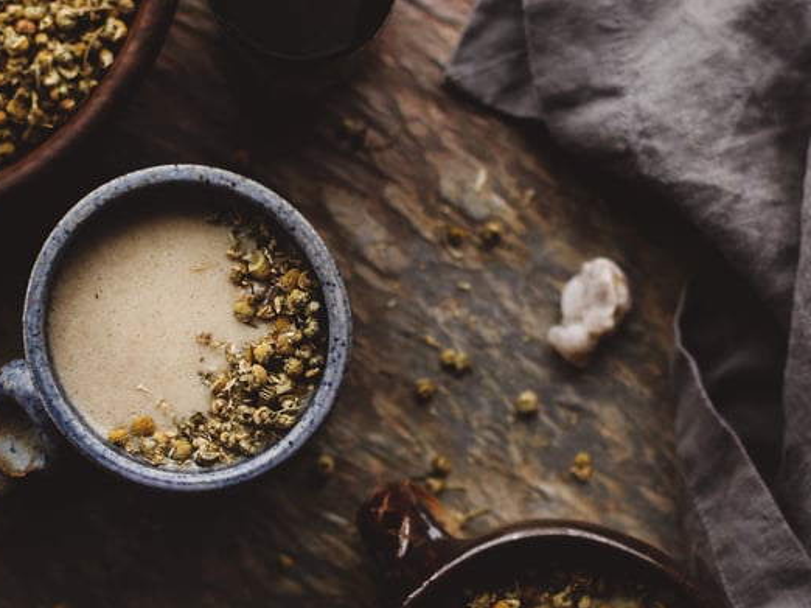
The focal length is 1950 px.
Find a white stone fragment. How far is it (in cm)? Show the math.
Pixel: (589, 310)
Edge pixels: (566, 359), (612, 262)
Size in pixels = sqrt((612 - 566)**2 + (359 - 262)**2) = 107 px
Real size ~ 3.2 cm
Distance = focal length * real size / size in pixels = 1950 * 3.2 / 107 = 58.3 cm
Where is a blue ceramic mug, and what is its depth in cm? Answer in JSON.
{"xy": [48, 391], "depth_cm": 52.2}
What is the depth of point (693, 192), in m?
0.563
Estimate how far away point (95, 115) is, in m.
0.528
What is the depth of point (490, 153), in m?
0.587
